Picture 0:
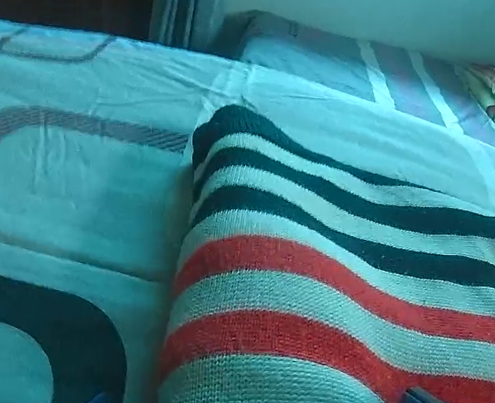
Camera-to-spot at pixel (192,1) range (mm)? 1474 millimeters.
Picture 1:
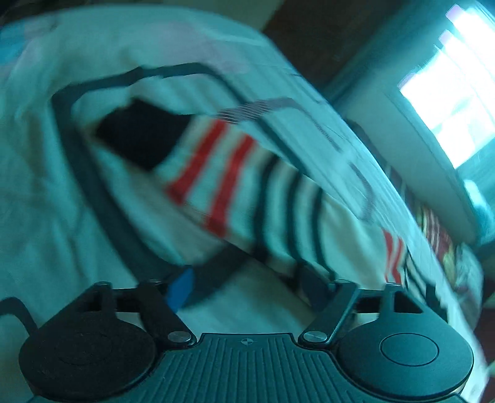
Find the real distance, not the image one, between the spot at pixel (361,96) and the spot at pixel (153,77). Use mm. Roughly 1815 millimeters.
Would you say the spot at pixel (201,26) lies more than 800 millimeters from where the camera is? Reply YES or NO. NO.
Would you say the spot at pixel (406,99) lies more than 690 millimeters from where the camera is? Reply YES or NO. YES.
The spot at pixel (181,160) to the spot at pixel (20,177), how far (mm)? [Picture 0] Approximately 92 millimeters.
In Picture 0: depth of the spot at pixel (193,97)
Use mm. 324 millimeters.
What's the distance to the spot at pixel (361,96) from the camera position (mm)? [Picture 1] The camera is 1488 millimeters from the spot at pixel (361,96).
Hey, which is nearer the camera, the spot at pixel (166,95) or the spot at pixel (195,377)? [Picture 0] The spot at pixel (195,377) is nearer.
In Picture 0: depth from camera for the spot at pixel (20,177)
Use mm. About 232 millimeters from the camera.
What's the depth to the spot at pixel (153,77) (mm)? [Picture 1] It's roughly 208 millimeters from the lens.
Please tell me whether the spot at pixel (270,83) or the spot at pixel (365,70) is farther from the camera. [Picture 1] Farther: the spot at pixel (365,70)
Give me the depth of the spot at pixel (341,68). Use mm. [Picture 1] 1440 millimeters.
